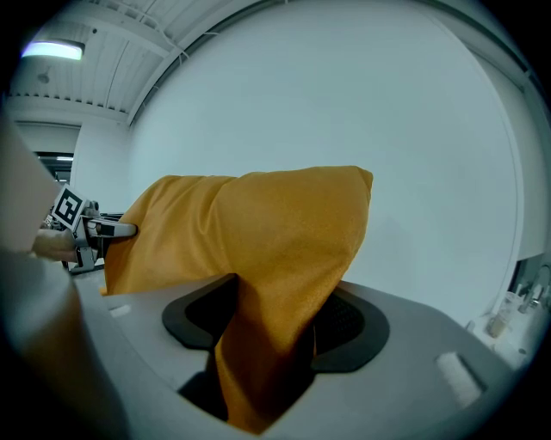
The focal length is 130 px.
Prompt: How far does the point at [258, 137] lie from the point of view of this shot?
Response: 0.342 metres.

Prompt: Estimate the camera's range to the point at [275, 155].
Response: 0.323 metres.

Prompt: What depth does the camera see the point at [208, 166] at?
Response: 0.432 metres.

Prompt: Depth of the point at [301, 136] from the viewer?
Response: 0.292 metres.

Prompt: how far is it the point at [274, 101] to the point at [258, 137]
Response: 0.128 metres.

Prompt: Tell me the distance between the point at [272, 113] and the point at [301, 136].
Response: 0.129 metres.

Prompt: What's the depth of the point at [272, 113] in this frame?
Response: 0.319 metres.

